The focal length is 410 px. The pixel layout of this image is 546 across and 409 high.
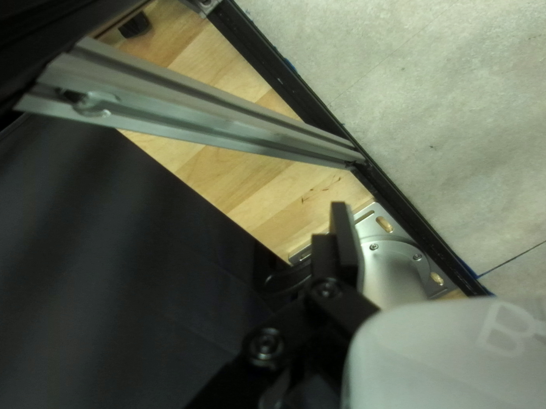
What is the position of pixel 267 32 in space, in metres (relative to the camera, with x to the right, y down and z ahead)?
(-0.004, -0.139, 0.327)

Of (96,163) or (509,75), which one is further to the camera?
(96,163)

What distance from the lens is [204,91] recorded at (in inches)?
6.81

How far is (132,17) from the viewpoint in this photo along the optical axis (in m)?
0.32

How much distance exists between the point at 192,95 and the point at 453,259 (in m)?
0.41

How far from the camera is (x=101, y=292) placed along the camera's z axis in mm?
417

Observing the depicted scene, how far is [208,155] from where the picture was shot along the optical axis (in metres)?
0.40

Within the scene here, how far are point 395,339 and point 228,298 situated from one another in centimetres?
48.0

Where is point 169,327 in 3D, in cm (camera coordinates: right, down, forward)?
(-11.8, 14.1, 46.9)

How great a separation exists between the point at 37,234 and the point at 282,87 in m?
0.27

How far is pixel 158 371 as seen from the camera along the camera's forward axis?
435mm

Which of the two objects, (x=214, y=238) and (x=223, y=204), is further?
(x=214, y=238)

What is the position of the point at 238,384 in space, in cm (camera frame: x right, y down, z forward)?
(-0.8, 4.0, 9.1)

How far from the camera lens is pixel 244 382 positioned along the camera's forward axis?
0.09 metres

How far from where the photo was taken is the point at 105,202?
0.45m

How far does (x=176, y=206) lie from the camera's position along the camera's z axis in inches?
18.74

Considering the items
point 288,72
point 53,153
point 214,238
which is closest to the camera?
point 288,72

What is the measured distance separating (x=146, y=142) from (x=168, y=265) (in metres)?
0.16

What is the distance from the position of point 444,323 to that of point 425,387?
0.046 ft

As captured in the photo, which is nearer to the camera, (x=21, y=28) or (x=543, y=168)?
(x=21, y=28)

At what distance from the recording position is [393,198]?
41.3 centimetres

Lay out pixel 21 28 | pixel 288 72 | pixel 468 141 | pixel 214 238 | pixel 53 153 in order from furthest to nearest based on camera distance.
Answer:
pixel 214 238
pixel 53 153
pixel 468 141
pixel 288 72
pixel 21 28

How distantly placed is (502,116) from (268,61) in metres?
0.22
